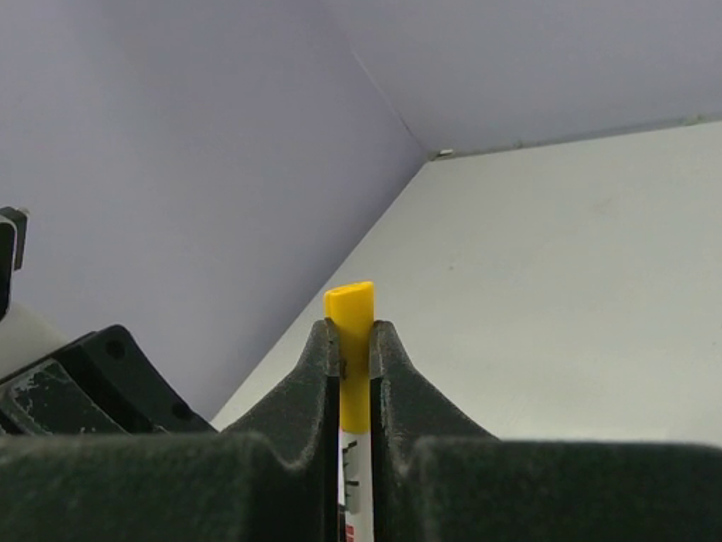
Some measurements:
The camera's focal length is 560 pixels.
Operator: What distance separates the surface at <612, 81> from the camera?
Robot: 62.2 cm
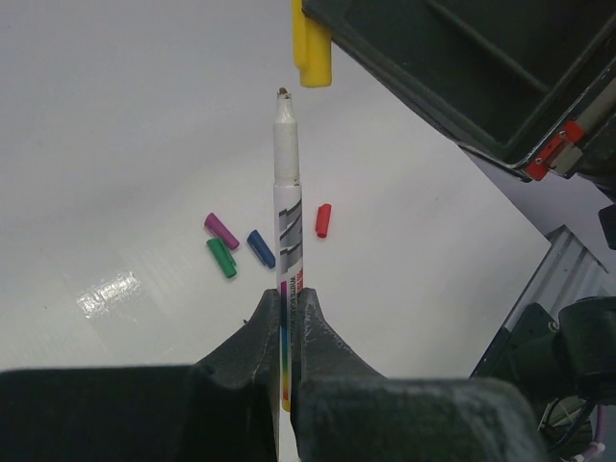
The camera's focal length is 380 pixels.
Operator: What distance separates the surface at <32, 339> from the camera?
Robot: 27.0 cm
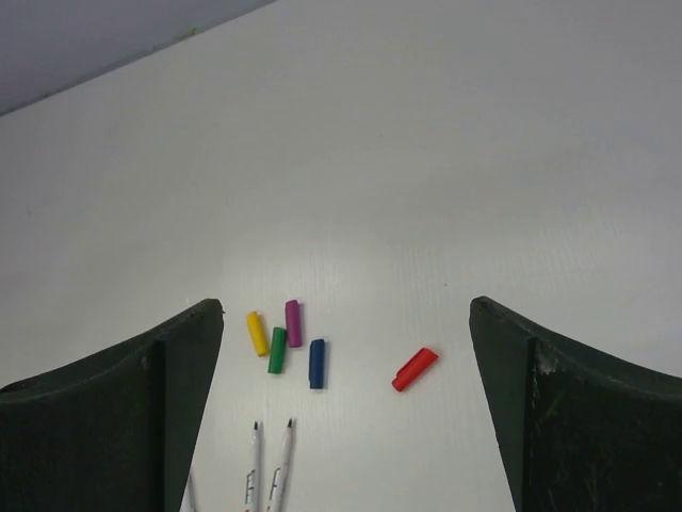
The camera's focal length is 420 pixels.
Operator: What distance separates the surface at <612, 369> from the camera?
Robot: 8.2 cm
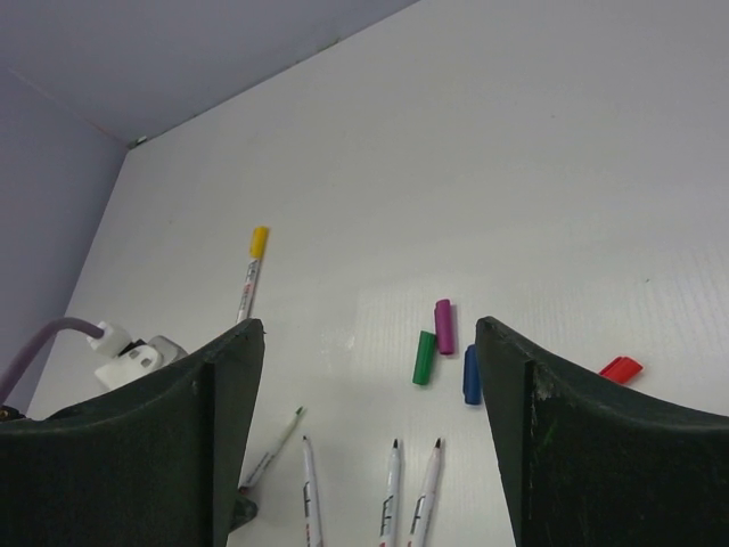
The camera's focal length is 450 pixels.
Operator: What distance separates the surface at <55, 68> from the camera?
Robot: 72.8 cm
